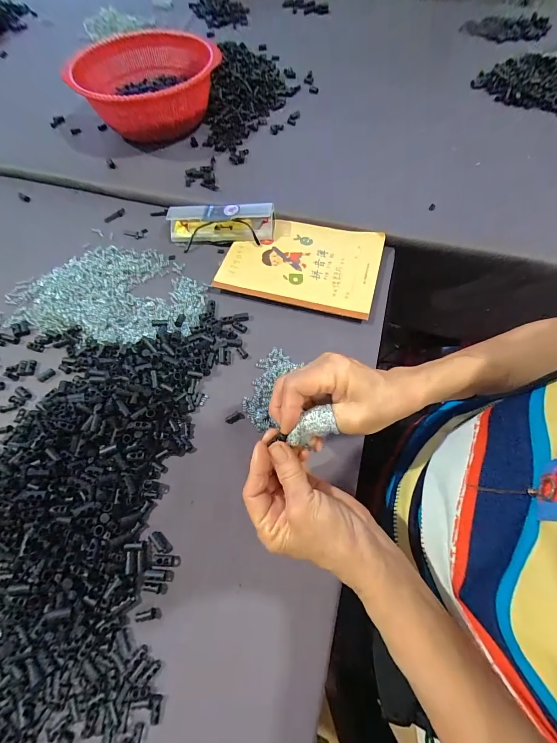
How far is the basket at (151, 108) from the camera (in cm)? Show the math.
Opposite edges: (61, 76), (211, 76)
Physical size ~ 26.0 cm
Size in the image = 211 - 61 = 150 px
Focal length ~ 310 px
Depth = focal length * physical size / size in the image = 310 * 26.0 / 150 = 53.7 cm
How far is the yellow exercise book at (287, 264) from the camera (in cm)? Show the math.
Opposite edges: (230, 248), (377, 278)
Physical size ~ 20.6 cm
Size in the image = sqrt((377 - 230)**2 + (278 - 248)**2) = 150 px
Depth = focal length * physical size / size in the image = 310 * 20.6 / 150 = 42.6 cm
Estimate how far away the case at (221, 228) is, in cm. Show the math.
Opposite edges: (169, 225), (273, 222)
Physical size ~ 14.8 cm
Size in the image = sqrt((273 - 169)**2 + (225 - 222)**2) = 104 px
Depth = focal length * physical size / size in the image = 310 * 14.8 / 104 = 44.1 cm
